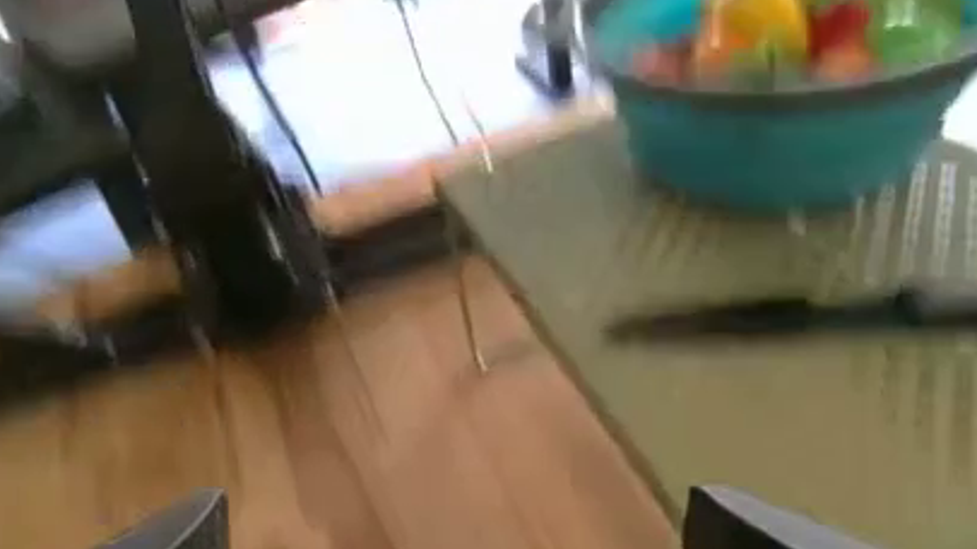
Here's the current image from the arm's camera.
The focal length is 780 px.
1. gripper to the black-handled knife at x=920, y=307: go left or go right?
Going by the photo, right.
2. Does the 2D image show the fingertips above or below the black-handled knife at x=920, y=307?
The fingertips appear below the black-handled knife at x=920, y=307 in the 2D image.
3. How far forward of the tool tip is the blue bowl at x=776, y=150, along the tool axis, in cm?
That'd be 24.1 centimetres.
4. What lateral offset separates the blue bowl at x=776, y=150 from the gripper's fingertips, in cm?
About 14.7 centimetres to the right, I think.
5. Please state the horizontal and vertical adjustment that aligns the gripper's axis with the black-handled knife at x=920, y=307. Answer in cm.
Move 18.7 centimetres to the right and 2.2 centimetres down.
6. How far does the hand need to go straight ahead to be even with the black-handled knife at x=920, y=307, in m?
Approximately 0.188 metres.
